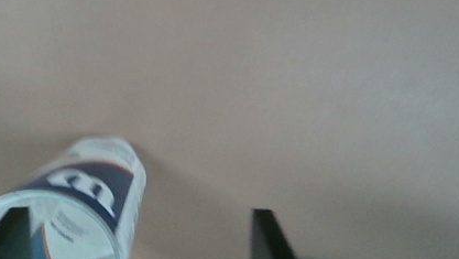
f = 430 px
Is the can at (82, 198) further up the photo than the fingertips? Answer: yep
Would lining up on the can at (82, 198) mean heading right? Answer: nope
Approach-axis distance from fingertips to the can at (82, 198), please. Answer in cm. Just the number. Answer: 5.1
